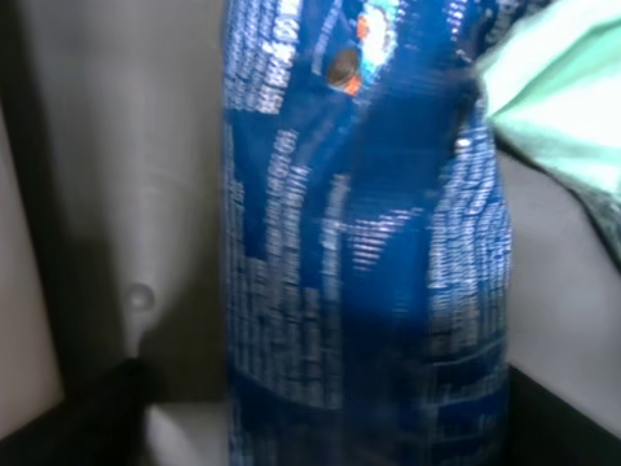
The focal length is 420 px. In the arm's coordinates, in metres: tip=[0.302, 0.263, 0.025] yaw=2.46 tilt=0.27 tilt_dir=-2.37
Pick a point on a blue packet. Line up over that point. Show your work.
Blue packet: at (368, 224)
Going straight down, the gripper lands at: (306, 380)
Gap right in the picture ≈ 0.009 m
Gap up in the picture ≈ 0.040 m
Picture right, in the arm's axes = (cos(yaw), sin(yaw)) = (cos(2.46), sin(2.46)) = (-0.777, 0.630)
Picture up, in the arm's axes = (-sin(yaw), cos(yaw)) = (-0.630, -0.777)
Move = gap right × picture right + gap up × picture up = 0.009 × (-0.777, 0.630) + 0.040 × (-0.630, -0.777) = (-0.032, -0.025) m
New position = tip + move = (0.302, 0.263) + (-0.032, -0.025) = (0.270, 0.238) m
Distance to move = √((-0.032)² + (-0.025)²) = 0.041 m
Lined up to begin with (within 0.02 m)? 0.041 ≥ 0.02, so no
